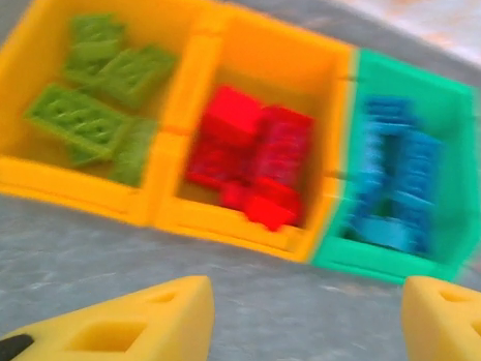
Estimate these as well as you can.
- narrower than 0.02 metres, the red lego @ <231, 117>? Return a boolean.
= false
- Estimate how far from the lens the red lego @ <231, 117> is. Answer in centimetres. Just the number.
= 31.2
